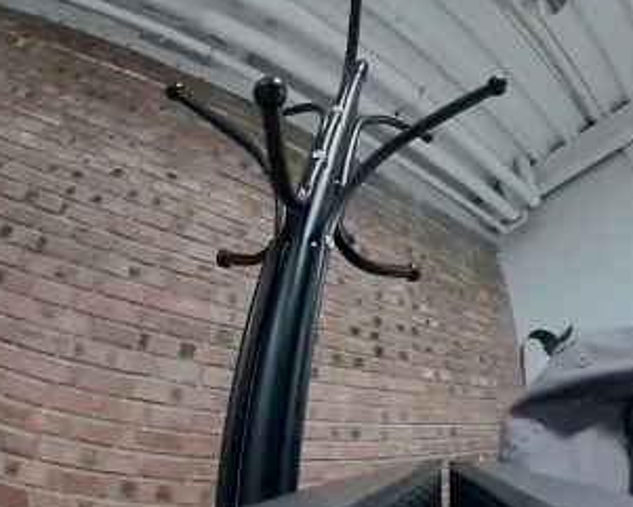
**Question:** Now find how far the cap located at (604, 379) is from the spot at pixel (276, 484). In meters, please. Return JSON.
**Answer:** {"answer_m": 0.206}

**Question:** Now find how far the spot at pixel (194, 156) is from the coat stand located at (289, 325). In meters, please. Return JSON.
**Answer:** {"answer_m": 1.107}

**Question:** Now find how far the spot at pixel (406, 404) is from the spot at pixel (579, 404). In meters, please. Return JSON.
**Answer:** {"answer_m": 1.067}

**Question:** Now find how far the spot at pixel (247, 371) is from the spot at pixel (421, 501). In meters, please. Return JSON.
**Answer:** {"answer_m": 0.171}

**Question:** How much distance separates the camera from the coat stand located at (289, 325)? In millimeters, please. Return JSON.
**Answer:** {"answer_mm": 244}

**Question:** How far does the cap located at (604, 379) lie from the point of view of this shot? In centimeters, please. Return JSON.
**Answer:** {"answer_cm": 10.0}

